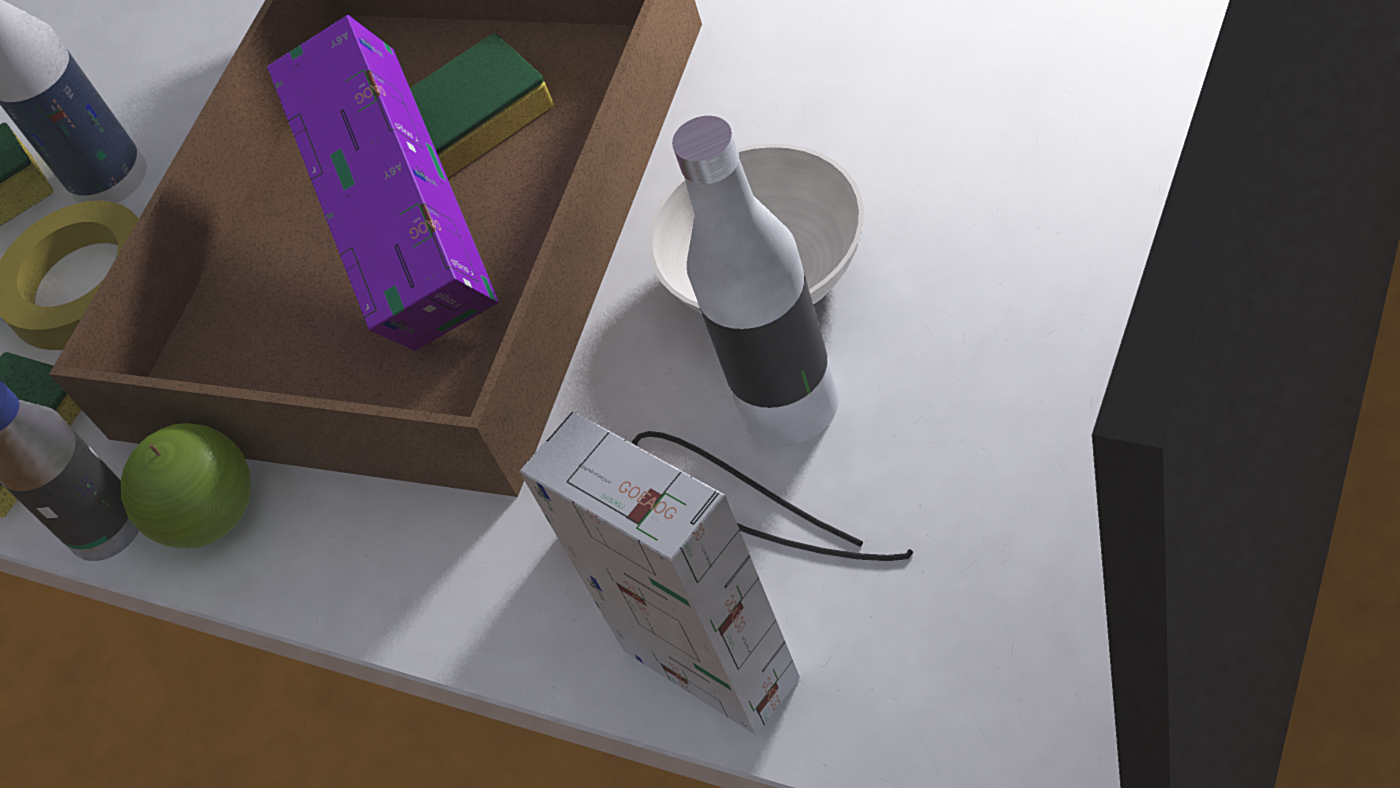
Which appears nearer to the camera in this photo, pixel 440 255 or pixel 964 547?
pixel 964 547

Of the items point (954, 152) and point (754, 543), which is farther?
point (954, 152)

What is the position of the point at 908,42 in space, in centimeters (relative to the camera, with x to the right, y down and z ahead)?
(14.2, -24.0, 117.4)

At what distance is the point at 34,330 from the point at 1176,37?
790mm

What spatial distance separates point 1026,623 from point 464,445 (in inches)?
13.10

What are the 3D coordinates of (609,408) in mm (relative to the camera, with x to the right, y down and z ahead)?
(-55, 9, 1052)

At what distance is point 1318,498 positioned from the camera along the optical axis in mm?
1283

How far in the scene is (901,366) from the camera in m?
1.021

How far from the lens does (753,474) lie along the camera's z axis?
1001mm

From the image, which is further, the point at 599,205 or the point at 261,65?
the point at 261,65

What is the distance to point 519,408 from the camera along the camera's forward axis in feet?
3.343

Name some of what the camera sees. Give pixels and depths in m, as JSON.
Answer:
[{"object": "box", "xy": [664, 568], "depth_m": 0.772}, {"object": "bottle", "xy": [753, 294], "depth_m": 0.895}]

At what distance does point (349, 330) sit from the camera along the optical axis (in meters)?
1.135

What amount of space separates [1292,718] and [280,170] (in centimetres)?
99.3

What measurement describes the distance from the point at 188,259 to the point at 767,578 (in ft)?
1.601

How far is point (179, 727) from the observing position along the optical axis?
180.1cm

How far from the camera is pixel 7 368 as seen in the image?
3.789 ft

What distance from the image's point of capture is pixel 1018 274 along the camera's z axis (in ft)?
3.412
